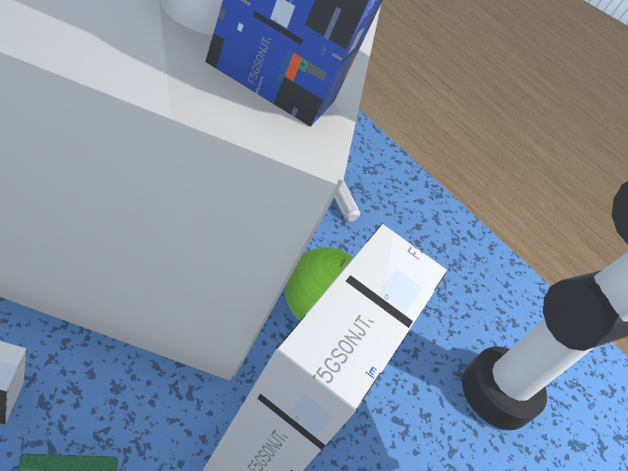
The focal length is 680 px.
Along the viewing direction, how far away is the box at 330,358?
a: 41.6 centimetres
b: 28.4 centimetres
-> a
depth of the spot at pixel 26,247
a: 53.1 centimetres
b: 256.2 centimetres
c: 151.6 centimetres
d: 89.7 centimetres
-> a
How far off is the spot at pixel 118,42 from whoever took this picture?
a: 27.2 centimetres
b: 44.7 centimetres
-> b
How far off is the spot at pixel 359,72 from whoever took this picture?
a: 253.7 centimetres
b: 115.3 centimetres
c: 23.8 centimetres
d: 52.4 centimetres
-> d
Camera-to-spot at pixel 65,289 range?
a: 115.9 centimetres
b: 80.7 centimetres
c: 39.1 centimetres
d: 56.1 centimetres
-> d
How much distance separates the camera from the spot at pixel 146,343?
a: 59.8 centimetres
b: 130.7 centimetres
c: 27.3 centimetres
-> a
